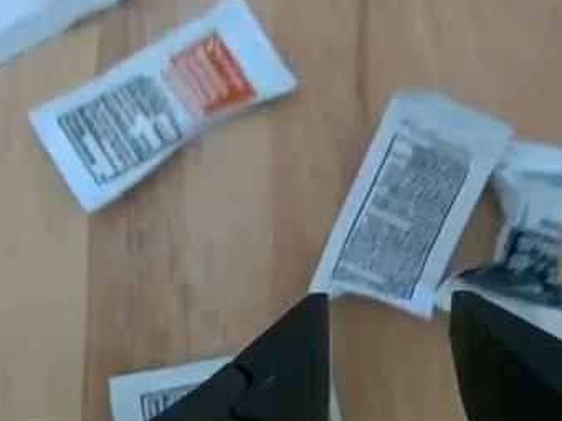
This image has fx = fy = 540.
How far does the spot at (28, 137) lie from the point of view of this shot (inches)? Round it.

6 in.

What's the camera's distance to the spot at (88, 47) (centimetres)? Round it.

15 cm.

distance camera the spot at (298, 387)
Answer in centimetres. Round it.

7 cm.

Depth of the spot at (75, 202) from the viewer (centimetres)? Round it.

14 cm.

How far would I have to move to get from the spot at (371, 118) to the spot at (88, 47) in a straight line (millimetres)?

77 mm.

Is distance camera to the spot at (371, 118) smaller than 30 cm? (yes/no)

Yes.

